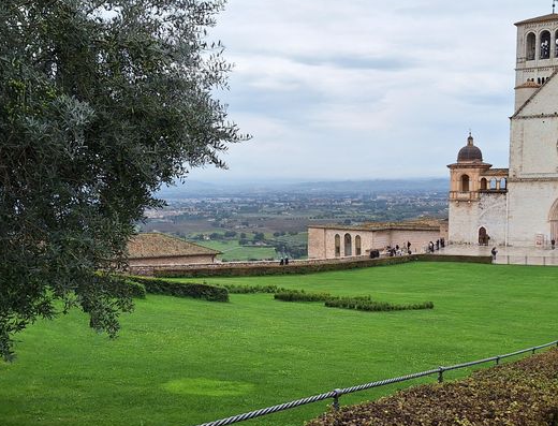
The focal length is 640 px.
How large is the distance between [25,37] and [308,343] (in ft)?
37.5

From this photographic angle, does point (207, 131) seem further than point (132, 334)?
No

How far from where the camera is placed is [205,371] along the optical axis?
13204 mm

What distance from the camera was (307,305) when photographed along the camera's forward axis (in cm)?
2615

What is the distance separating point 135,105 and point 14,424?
5.22 metres

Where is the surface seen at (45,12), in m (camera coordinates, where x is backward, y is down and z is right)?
(-6.96, -2.08, -2.42)

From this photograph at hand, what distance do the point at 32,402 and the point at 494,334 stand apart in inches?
522

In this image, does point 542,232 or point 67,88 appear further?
point 542,232

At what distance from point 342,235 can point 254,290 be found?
3369 centimetres

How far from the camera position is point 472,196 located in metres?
56.6

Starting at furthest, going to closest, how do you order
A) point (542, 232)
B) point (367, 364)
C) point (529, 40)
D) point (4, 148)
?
point (529, 40)
point (542, 232)
point (367, 364)
point (4, 148)

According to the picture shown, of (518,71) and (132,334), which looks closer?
(132,334)

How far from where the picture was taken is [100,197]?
25.4ft

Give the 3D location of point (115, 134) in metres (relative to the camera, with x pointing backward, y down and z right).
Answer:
(-7.31, -0.86, -1.81)

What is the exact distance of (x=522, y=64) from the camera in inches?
2564

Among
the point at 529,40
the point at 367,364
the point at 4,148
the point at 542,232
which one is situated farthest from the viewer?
the point at 529,40

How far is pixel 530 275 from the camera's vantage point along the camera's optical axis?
39423 millimetres

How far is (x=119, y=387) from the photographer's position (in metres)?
11.8

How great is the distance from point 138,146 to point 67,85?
39.8 inches

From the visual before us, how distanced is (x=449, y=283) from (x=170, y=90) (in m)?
30.0

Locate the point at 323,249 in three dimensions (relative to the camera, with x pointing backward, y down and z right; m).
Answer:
(-64.99, 3.75, 4.59)

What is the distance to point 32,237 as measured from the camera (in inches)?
281

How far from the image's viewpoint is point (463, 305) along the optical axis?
2611 centimetres
